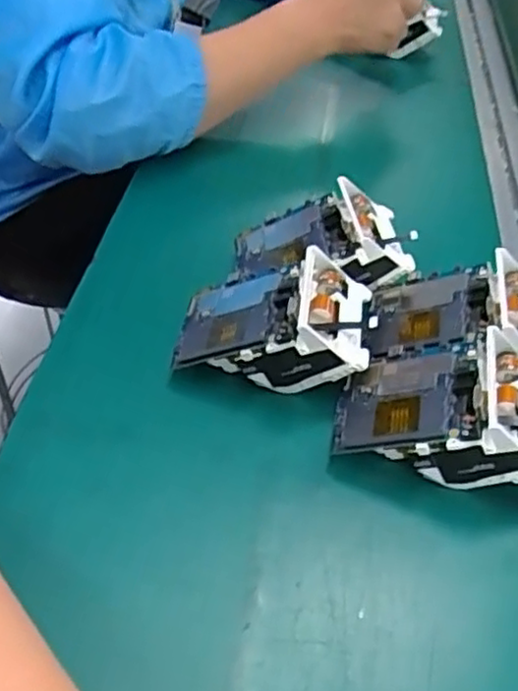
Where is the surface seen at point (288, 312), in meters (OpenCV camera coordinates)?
(0.017, -0.019, 0.401)

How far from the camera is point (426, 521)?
14.59 inches

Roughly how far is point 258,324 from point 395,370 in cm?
8.4

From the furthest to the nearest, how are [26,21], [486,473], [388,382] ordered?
[26,21]
[388,382]
[486,473]

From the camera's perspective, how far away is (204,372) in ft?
1.414

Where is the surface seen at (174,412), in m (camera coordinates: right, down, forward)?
(-0.050, 0.040, 0.418)

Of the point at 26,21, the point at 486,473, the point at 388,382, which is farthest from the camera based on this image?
the point at 26,21

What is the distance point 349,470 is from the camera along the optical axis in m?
0.389

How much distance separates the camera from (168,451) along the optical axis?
0.405 meters

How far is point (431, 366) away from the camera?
38.8 cm

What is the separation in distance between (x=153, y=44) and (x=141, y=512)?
38.3 centimetres

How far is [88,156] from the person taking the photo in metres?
0.564

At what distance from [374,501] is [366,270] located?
15.1 cm

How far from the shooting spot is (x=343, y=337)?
0.402 metres

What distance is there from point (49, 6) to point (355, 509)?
43.9cm

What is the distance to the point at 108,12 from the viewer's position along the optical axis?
1.815 feet

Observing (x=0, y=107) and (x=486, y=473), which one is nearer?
(x=486, y=473)

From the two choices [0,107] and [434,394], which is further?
[0,107]

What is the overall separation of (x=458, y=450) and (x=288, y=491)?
0.098m

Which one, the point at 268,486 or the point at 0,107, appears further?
the point at 0,107

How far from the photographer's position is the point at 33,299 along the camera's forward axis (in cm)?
91.8

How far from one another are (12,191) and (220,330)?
470mm

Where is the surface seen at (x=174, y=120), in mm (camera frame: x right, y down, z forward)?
(-67, -180, 554)
